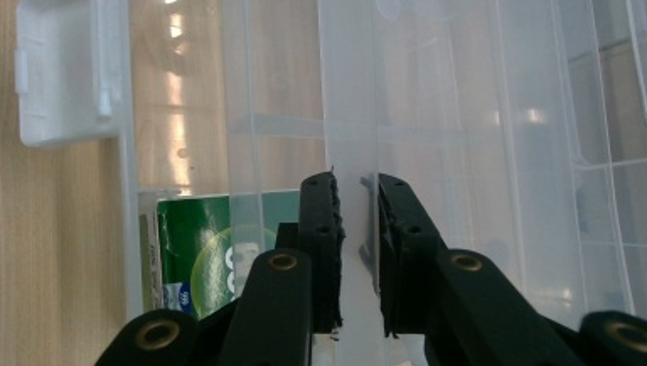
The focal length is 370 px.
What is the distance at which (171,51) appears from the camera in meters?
0.251

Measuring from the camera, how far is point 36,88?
6.38 inches

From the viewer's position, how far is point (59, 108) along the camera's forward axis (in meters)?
0.158

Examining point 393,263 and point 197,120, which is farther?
point 197,120

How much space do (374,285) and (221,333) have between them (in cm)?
4.3

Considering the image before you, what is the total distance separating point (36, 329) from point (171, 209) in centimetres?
11.1

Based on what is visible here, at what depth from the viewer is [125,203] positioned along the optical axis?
0.138 metres

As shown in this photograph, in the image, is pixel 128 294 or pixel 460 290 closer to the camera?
pixel 460 290

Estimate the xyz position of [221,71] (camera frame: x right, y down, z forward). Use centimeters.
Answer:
(-7.6, -8.3, 27.1)

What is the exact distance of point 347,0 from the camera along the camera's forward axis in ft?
0.414

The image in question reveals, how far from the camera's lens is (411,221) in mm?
83

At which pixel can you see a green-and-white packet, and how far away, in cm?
(208, 257), 17.0 cm

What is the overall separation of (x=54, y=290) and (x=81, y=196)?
5.3 cm

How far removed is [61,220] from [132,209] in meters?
0.100

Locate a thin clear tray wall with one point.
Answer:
(346, 80)

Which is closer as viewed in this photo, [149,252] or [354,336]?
[354,336]

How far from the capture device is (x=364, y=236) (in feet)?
0.335

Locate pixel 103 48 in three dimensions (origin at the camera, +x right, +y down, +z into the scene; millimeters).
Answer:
(-85, -52, 139)

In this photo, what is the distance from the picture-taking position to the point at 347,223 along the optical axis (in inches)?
4.09
